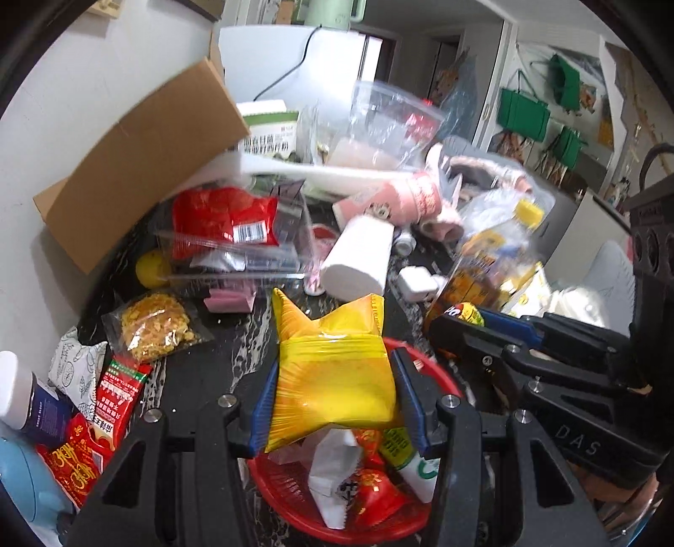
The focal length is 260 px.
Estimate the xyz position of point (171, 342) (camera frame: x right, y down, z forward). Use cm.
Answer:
(-17.4, 6.1, 23.1)

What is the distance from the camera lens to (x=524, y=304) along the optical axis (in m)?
0.323

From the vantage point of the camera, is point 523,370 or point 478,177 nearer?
point 523,370

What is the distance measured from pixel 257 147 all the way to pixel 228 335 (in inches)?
14.42

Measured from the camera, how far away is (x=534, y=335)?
111 mm

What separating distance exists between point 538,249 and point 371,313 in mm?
2097

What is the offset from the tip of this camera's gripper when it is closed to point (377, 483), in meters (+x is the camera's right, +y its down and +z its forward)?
(0.031, 0.112, 0.018)

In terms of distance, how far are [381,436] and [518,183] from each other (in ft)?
1.779

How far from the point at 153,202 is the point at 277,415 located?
212mm

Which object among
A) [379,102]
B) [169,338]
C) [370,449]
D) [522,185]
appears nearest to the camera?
[370,449]

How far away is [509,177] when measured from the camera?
435 mm

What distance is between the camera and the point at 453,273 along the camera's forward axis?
0.834ft

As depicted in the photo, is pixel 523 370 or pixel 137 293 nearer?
pixel 523 370

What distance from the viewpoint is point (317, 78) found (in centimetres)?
60.8

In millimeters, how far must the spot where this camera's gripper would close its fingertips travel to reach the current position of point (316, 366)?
41

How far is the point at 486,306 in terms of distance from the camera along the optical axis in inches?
8.88

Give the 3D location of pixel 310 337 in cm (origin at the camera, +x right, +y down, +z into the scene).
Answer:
(-1.0, 2.0, 9.7)

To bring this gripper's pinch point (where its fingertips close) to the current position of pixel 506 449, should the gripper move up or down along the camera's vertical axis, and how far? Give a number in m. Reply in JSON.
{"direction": "down", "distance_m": 0.017}

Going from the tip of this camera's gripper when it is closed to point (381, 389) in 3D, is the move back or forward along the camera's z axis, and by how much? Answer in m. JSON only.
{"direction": "back", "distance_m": 0.036}

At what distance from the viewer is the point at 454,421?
0.066 meters

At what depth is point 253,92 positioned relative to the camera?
0.603 meters

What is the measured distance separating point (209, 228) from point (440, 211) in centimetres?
35.9

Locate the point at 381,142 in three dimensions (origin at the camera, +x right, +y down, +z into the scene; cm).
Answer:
(8.5, -26.7, 42.9)

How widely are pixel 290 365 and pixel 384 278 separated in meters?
0.242

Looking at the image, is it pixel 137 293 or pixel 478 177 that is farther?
pixel 478 177

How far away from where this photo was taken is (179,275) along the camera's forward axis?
0.875 ft

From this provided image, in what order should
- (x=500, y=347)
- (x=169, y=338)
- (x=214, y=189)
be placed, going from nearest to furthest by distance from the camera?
1. (x=500, y=347)
2. (x=169, y=338)
3. (x=214, y=189)
